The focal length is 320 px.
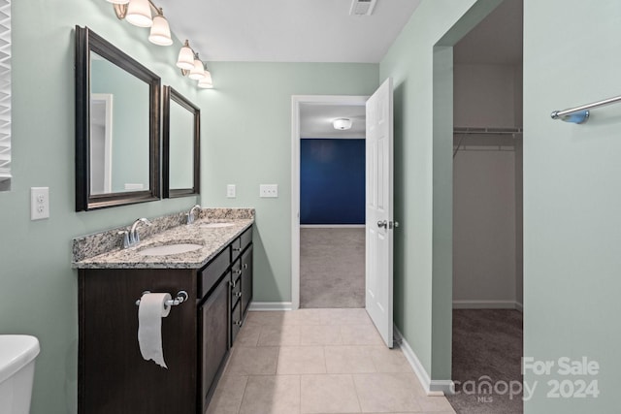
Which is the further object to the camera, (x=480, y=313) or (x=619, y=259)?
(x=480, y=313)

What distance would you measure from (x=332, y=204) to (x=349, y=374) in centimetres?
605

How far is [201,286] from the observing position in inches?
57.9

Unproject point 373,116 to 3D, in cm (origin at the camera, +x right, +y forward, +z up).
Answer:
(53, 274, 77)

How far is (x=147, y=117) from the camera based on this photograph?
2078 millimetres

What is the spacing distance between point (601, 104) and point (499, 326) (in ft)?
8.33

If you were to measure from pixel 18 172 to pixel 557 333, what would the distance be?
186 cm

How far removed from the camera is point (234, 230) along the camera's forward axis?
234cm

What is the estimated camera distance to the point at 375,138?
270 centimetres

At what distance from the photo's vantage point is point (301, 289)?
378 centimetres

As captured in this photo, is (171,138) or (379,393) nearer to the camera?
(379,393)

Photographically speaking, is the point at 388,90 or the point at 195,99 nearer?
the point at 388,90

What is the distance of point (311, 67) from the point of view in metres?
3.08

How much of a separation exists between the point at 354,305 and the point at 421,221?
154cm

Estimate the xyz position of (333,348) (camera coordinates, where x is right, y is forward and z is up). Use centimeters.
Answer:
(17, 238, -105)

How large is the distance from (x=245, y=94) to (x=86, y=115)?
1812 mm

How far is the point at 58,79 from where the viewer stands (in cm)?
132

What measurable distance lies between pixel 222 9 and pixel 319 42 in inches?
32.4

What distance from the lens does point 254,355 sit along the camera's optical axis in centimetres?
228

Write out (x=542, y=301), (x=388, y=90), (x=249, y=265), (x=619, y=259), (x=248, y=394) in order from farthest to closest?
(x=249, y=265)
(x=388, y=90)
(x=248, y=394)
(x=542, y=301)
(x=619, y=259)

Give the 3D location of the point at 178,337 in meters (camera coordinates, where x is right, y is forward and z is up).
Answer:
(-0.59, 1.44, -0.59)

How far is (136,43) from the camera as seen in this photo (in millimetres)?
1929

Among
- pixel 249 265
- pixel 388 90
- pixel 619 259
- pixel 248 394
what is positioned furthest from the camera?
pixel 249 265
